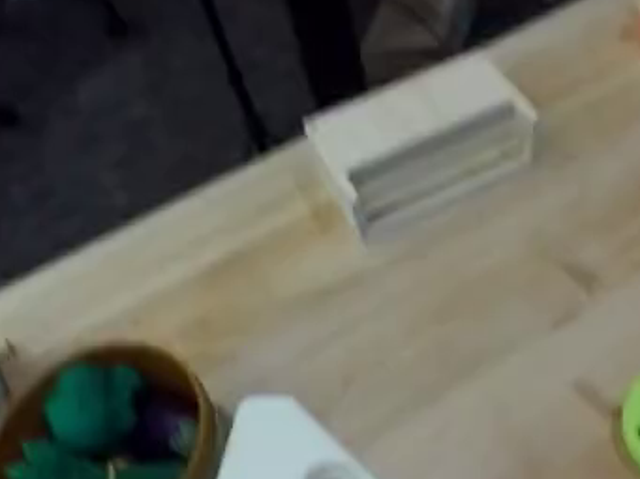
Prompt: Need to know how long the pale stacked box is before moving on. Report lengths in cm. Tell me briefly.
Response: It comes to about 18.8 centimetres.

Prompt: Can I get the width of the pale stacked box, in cm? Tell me briefly.
Response: That'd be about 11.9 centimetres.

Prompt: Please give distance of the bucket located at (100, 463) from the pale stacked box located at (426, 138). Report lengths in cm. Tell me briefly.
Response: Looks like 36.2 centimetres.

